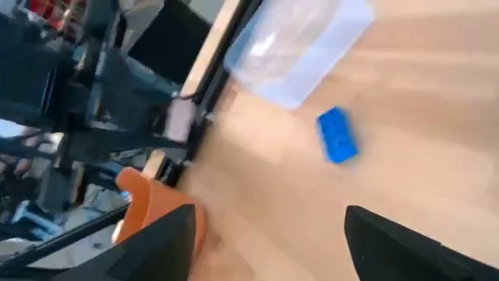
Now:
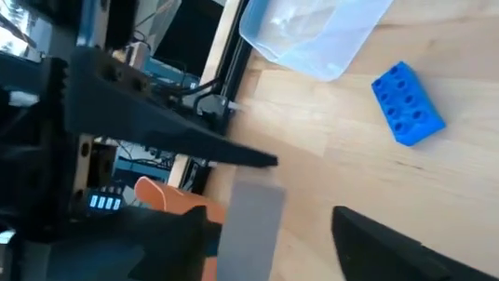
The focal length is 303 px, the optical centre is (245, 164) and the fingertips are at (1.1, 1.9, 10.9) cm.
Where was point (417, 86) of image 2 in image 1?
[344, 124]
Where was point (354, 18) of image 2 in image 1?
[311, 68]
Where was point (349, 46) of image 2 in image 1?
[305, 87]
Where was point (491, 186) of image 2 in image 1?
[380, 194]
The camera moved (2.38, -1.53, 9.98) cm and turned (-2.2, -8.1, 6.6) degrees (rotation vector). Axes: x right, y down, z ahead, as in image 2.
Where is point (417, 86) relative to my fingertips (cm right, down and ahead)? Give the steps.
In image 1: (344, 124)
Lens distortion: small
With the camera's turn undone = (344, 124) rotated by (2.2, 8.1, -6.6) degrees = (388, 95)
Parallax in x = 388 − 417 = -29 px
Pixels from centre = 388 − 245 = 143 px
Depth = (focal length × move right − pixels from centre × move ahead) / parallax = (303 × 2.38 − 143 × 9.98) / (-29) = (721.14 − 1427.14) / (-29) = -706 / (-29) = 24.3 cm
Right of the camera ≈ 14.0 cm
Down from the camera ≈ -6.4 cm
Offset = (right, down, depth) − fingertips = (14.0, -6.4, 24.3) − (1.1, 1.9, 10.9) = (12.9, -8.3, 13.4) cm
Between the fingers? no
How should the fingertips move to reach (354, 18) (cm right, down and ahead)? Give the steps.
In image 1: (311, 68)
Lens distortion: small, but the parallax is too slight for a reliable depth
Depth ≈ 28.7 cm
Right of the camera ≈ 10.5 cm
Down from the camera ≈ -14.0 cm
Offset = (right, down, depth) − fingertips = (10.5, -14.0, 28.7) − (1.1, 1.9, 10.9) = (9.4, -15.9, 17.8) cm
Between the fingers? no
